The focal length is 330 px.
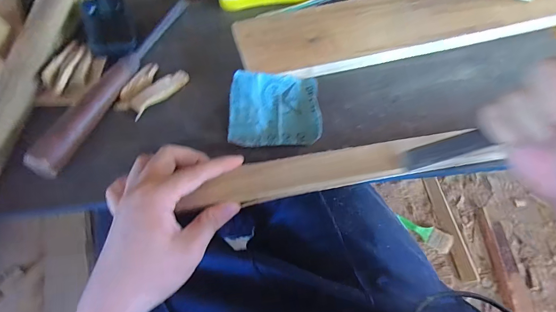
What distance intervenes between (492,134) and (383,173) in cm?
8.7

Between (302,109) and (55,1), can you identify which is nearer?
(302,109)

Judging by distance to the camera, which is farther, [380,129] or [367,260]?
[367,260]

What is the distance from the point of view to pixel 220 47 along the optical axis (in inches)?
15.75

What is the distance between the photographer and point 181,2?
1.436 feet

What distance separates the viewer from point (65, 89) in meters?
0.35

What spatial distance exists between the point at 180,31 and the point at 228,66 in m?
0.08

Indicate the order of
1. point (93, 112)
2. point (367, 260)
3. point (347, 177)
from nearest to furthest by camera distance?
point (347, 177)
point (93, 112)
point (367, 260)

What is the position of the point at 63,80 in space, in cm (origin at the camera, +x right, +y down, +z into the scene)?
(-23.7, -8.3, 35.4)

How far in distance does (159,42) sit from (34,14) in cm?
14.7

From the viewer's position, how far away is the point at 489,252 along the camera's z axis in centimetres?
99.2

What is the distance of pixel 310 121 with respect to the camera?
1.111 feet

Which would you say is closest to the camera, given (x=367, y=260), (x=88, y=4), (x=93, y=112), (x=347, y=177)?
(x=347, y=177)

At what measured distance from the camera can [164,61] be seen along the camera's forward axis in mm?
385

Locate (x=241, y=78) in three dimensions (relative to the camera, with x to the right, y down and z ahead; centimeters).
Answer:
(-3.9, -8.1, 35.0)

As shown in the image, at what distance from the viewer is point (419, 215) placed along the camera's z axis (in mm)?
1064

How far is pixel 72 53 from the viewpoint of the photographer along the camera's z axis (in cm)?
37.4

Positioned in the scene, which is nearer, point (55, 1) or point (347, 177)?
point (347, 177)

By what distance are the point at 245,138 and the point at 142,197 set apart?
4.85 inches

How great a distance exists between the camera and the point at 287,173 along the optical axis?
0.30 meters

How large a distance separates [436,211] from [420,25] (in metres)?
0.81

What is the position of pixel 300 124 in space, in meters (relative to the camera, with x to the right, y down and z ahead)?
(0.023, -0.032, 0.338)

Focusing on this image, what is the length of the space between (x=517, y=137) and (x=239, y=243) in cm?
34.4
